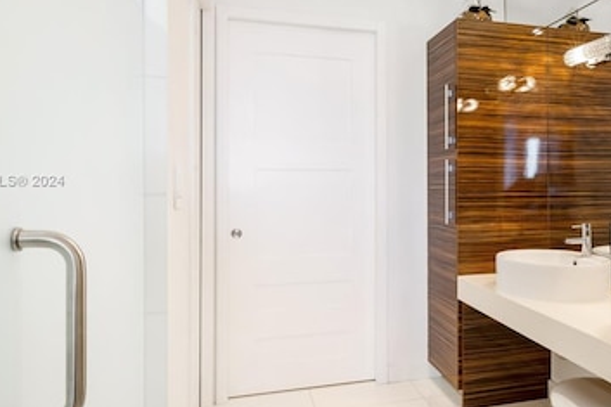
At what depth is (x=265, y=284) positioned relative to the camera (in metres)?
2.84

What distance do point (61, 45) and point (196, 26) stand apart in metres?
1.74

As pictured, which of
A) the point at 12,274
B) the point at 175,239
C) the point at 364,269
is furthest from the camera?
the point at 364,269

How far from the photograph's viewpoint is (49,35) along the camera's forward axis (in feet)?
2.97

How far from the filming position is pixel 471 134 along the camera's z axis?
2376 millimetres

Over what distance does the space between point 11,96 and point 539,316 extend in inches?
67.0

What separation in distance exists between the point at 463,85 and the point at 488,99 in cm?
16

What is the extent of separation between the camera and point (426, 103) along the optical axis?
9.21 feet

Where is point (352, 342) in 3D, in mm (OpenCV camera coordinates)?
(301, 821, 2918)

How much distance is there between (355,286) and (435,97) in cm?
120

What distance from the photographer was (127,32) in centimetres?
127

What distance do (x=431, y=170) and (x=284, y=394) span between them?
1.52 m

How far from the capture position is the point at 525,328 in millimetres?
1820

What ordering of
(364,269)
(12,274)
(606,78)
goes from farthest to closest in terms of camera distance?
(364,269)
(606,78)
(12,274)

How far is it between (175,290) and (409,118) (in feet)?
5.88

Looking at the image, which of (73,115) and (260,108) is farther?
(260,108)

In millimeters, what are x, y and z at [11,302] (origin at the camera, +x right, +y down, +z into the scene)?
(-412, 140, 804)

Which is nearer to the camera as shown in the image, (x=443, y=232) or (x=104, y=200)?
(x=104, y=200)

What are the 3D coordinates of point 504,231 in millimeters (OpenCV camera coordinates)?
(1057, 148, 2415)

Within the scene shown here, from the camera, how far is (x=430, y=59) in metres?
2.74

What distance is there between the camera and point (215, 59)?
8.82ft

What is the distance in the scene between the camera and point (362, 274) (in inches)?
114

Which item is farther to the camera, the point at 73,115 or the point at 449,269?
the point at 449,269
